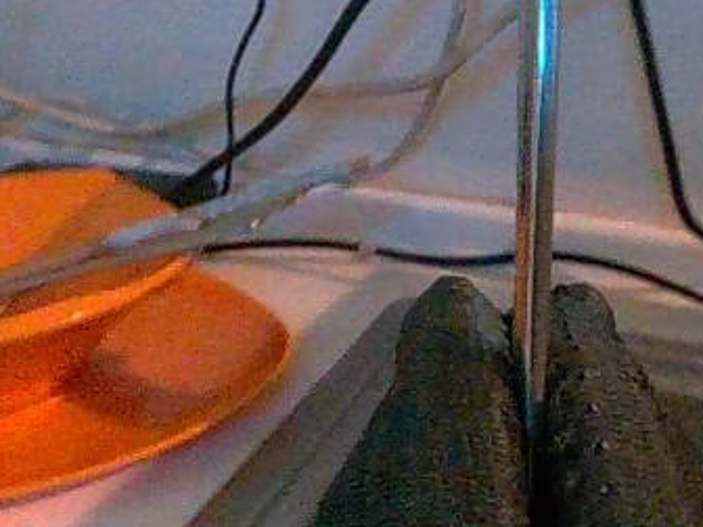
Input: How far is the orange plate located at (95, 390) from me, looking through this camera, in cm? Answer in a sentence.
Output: Relative to the camera, the orange plate located at (95, 390) sits at a depth of 33.8 cm.
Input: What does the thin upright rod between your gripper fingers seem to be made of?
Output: It seems to be made of shiny metal.
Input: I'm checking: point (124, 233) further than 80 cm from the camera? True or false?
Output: False
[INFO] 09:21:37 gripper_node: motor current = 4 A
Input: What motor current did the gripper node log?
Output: 4 A
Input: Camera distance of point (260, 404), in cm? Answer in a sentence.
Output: The z-distance from the camera to point (260, 404) is 33.7 cm.
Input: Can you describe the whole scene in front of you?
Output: I see orange, rounded dish-like objects on the left, resting on a pale surface. Two dark, textured gripper fingers reach in from the bottom right, with a thin shiny metallic rod upright between them. Several black and pale cables run across the background.
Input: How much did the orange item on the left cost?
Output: I can't tell its price from the photo.
